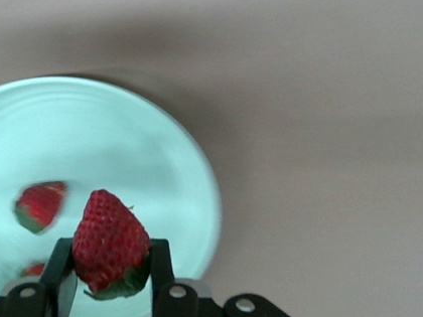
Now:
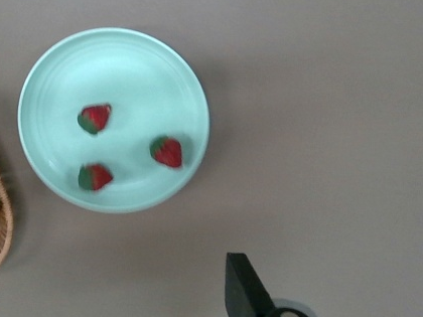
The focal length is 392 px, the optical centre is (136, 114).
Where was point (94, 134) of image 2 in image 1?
[38, 231]
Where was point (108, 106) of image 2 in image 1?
[60, 186]
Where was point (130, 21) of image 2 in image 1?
[102, 59]
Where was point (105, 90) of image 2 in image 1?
[56, 160]
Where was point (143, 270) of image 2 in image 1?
out of view
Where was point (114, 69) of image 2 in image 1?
[73, 132]
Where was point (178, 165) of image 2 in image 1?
hidden
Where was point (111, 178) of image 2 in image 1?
hidden
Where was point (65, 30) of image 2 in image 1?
out of view
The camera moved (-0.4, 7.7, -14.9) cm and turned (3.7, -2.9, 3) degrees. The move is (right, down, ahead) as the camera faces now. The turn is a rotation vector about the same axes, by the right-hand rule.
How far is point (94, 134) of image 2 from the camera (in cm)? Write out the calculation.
Same point in image 1: (38, 231)
Lens distortion: small
Without the rotation = (38, 231) rotated by (-3.7, 2.9, -3) degrees = (64, 262)
Parallax in y = 262 - 134 = 128 px
Pixels from centre = 262 - 114 = 148 px
Depth = (focal length * move down - pixels from centre * move ahead) / parallax = (392 * 7.7 - 148 * (-14.9)) / 128 = (3018.4 - (-2205.2)) / 128 = 5223.6 / 128 = 40.8 cm
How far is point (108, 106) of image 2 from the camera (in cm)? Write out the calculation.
Same point in image 1: (60, 186)
Lens distortion: small
Without the rotation = (60, 186) rotated by (-3.7, 2.9, -3) degrees = (84, 215)
Parallax in y = 215 - 106 = 109 px
Pixels from centre = 215 - 114 = 101 px
Depth = (focal length * move down - pixels from centre * move ahead) / parallax = (392 * 7.7 - 101 * (-14.9)) / 109 = (3018.4 - (-1504.9)) / 109 = 4523.3 / 109 = 41.5 cm
